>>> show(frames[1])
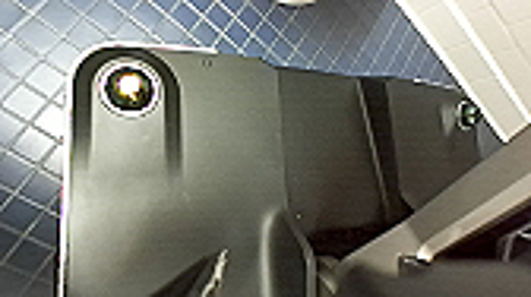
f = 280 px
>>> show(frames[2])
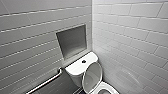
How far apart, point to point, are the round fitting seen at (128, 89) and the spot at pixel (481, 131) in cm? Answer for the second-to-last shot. 119.9
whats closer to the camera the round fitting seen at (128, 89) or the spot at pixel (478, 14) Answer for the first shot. round fitting seen at (128, 89)
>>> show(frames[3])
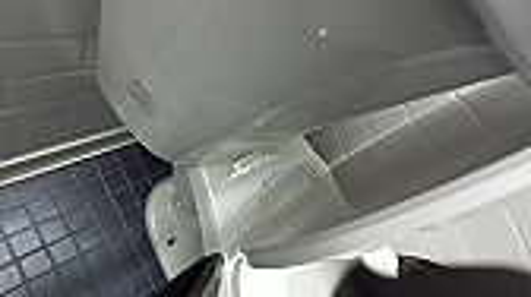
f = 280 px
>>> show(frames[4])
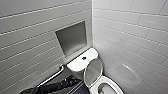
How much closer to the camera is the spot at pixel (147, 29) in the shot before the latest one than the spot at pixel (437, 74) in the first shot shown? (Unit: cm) 69.1
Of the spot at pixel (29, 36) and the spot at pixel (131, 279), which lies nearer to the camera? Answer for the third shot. spot at pixel (29, 36)
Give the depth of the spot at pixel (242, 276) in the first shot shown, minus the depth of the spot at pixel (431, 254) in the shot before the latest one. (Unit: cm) -26.8
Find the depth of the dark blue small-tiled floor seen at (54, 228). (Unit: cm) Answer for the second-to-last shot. 63.1
